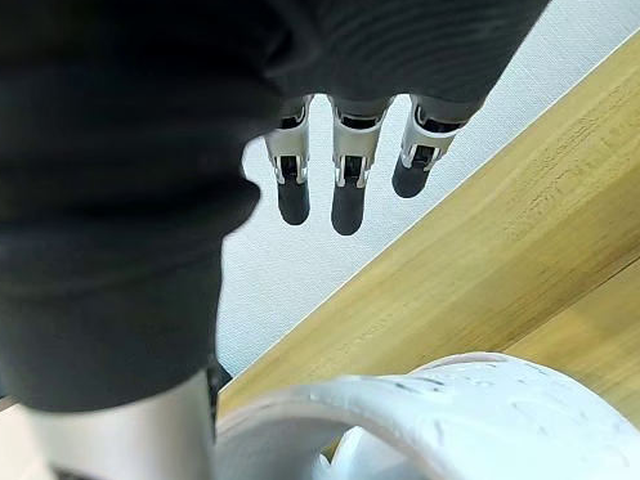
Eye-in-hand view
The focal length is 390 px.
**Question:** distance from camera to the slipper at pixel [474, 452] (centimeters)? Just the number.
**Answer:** 7.8

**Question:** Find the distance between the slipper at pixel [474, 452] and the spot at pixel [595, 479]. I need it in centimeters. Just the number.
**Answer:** 3.7

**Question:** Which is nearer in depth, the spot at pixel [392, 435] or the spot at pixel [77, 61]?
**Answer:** spot at pixel [77, 61]

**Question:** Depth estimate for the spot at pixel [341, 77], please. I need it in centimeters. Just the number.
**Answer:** 7.1

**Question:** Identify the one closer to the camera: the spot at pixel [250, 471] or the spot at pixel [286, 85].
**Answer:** spot at pixel [286, 85]

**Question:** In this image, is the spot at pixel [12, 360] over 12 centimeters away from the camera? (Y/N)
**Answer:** N

